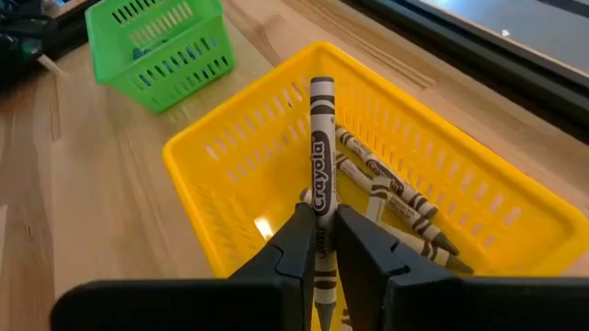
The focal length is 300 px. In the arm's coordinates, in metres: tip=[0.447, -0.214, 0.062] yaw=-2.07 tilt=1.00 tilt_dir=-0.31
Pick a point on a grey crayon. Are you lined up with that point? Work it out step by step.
Grey crayon: pixel (321, 138)
Spot straight below the gripper: (329, 216)
Error right in the image: about 0.003 m
Error up in the image: about 0.017 m
Image right, in the arm's axes = (cos(yaw), sin(yaw)) = (cos(-2.07), sin(-2.07)) = (-0.479, -0.878)
Image up, in the arm's axes = (-sin(yaw), cos(yaw)) = (0.878, -0.479)
Move = error right * image right + error up * image up = 0.003 * (-0.479, -0.878) + 0.017 * (0.878, -0.479) = (0.013, -0.011) m
Target = tip + move = (0.447, -0.214) + (0.013, -0.011) = (0.460, -0.225) m
Distance to move = sqrt(0.013^2 + (-0.011)^2) = 0.017 m
Lined up (within 0.02 m)? 0.017 < 0.02, so yes
